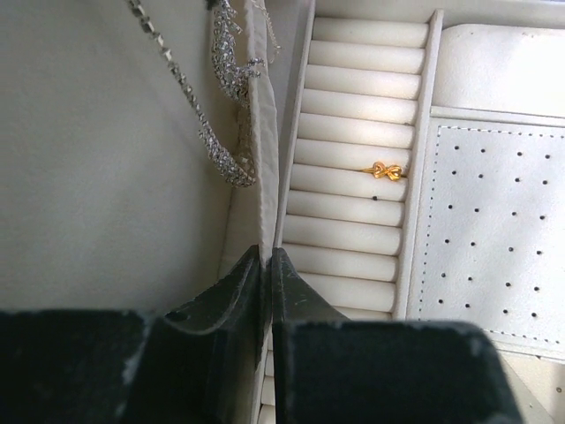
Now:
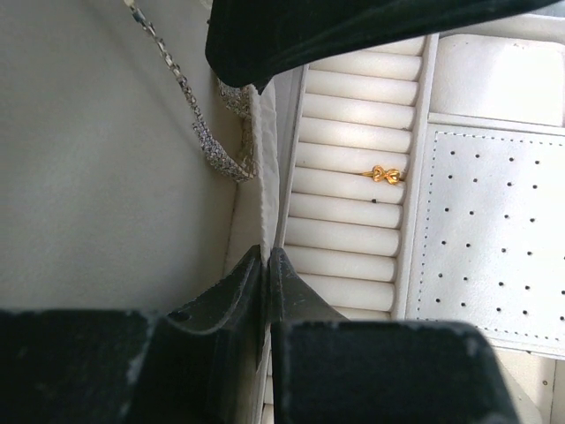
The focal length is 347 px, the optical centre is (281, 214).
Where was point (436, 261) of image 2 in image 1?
[439, 260]
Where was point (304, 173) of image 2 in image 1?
[302, 170]
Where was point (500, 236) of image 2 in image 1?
[508, 234]
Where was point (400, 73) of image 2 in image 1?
[402, 66]
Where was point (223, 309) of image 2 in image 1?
on the gripper
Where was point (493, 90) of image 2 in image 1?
[500, 82]
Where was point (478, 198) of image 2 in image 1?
[483, 194]
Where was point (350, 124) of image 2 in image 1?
[349, 120]
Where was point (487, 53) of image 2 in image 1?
[494, 43]
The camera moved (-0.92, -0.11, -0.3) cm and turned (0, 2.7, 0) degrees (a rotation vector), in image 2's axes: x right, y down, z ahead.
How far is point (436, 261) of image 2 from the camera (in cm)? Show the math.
Same point in image 1: (439, 260)
Lens distortion: small
With the camera's turn undone = (439, 260) rotated by (0, -2.7, 0) degrees = (420, 259)
Shift in x = 420 − 436 = -16 px
Pixels from centre = 420 − 281 = 139 px
Depth = (focal length × move right − pixels from centre × move ahead) / shift = (347 × (-0.92) − 139 × (-0.3)) / (-16) = (-319.24 − (-41.7)) / (-16) = -277.54 / (-16) = 17.3 cm
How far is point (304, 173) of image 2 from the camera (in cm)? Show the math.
Same point in image 1: (302, 170)
Lens distortion: small
With the camera's turn undone = (302, 170) rotated by (0, -2.7, 0) degrees = (286, 170)
Shift in x = 286 − 304 = -18 px
Pixels from centre = 286 − 281 = 5 px
Depth = (focal length × move right − pixels from centre × move ahead) / shift = (347 × (-0.92) − 5 × (-0.3)) / (-18) = (-319.24 − (-1.5)) / (-18) = -317.74 / (-18) = 17.7 cm
